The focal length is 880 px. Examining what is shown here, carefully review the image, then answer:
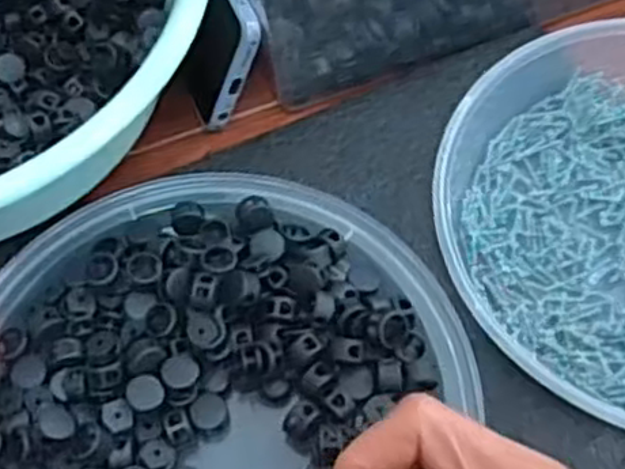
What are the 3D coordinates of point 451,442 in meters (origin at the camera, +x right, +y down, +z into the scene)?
(0.041, 0.061, 0.264)

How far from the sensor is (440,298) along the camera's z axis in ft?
1.355

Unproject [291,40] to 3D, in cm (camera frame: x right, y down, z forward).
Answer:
(-1.2, -10.6, 47.8)

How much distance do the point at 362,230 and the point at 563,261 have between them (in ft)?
0.322

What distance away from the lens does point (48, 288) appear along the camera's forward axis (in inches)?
16.52

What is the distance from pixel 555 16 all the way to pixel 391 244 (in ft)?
0.658

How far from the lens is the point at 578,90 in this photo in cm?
47.6

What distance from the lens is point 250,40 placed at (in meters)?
0.438

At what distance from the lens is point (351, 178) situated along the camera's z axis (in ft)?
1.530

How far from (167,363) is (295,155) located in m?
0.139

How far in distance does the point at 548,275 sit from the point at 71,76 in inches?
10.67

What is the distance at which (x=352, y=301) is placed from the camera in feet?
1.321

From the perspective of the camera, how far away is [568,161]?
0.459 m

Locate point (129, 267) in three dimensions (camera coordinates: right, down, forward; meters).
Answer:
(-0.087, 0.015, 0.418)

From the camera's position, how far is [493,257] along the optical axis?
42.8cm

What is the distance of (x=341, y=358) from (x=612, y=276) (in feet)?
0.457

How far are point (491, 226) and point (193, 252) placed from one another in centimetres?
14.7

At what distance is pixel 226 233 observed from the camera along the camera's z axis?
43.3cm
